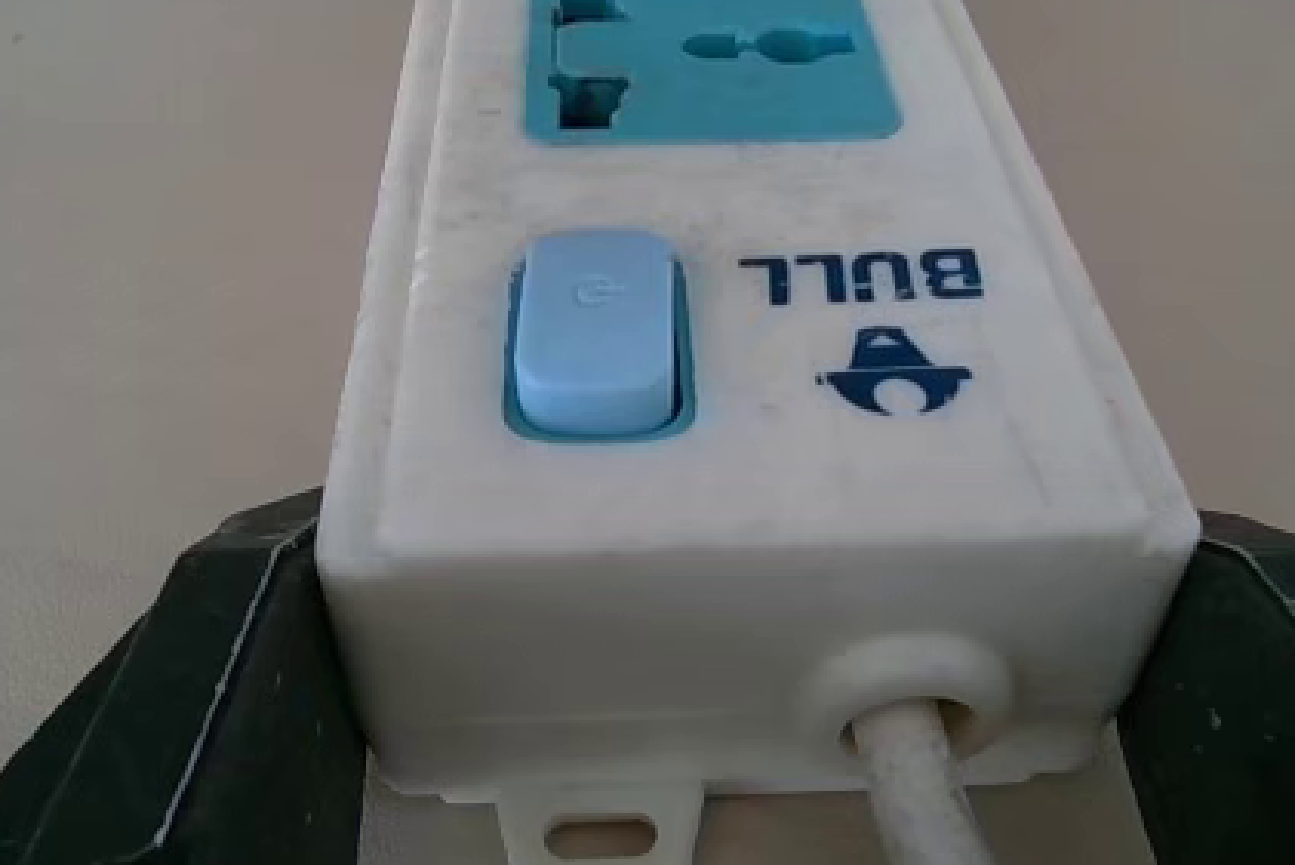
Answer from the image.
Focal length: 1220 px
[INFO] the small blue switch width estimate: 1 cm
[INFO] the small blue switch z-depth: 9 cm
